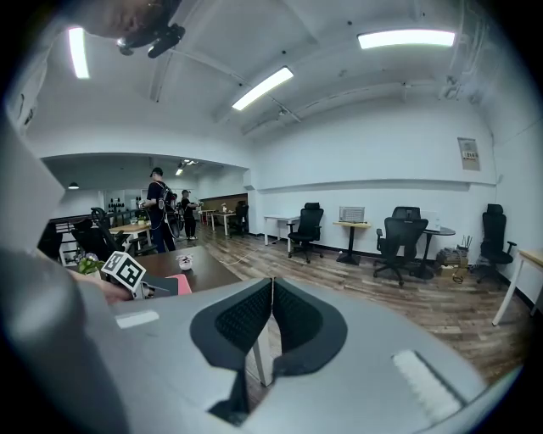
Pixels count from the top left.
Input: What depth does the camera see the point at <276, 102> at?
Options: 1.13 meters | 1.89 meters
Output: 1.89 meters
Input: Between the point at <249, 194> and the point at <362, 195>, which is further from where the shot was taken?
Options: the point at <249, 194> | the point at <362, 195>
Output: the point at <249, 194>
Input: How far is the point at <232, 120> from me, looking through this camera?
Options: 2.80 meters | 1.33 meters
Output: 2.80 meters
Input: For this image, determine the depth of the point at <307, 147>.
Options: 1.80 meters | 2.56 meters
Output: 2.56 meters
